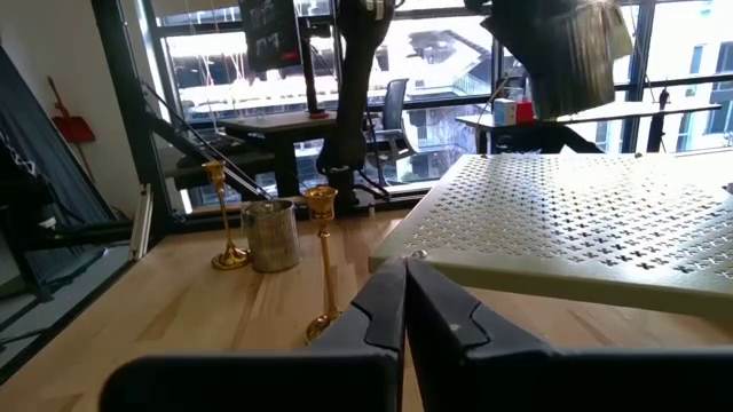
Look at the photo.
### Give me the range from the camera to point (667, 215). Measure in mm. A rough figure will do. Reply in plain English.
249 mm, roughly.

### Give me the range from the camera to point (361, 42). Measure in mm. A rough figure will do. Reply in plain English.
585 mm, roughly.

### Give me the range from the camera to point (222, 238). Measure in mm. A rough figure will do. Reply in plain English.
699 mm, roughly.

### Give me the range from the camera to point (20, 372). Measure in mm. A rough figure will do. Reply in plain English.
379 mm, roughly.

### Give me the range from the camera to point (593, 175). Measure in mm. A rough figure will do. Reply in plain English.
360 mm, roughly.

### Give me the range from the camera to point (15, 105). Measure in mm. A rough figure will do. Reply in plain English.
2184 mm, roughly.

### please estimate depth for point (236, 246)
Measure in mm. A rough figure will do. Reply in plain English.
About 659 mm from the camera.

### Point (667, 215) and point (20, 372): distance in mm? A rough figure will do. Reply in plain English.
Estimated: 600 mm.

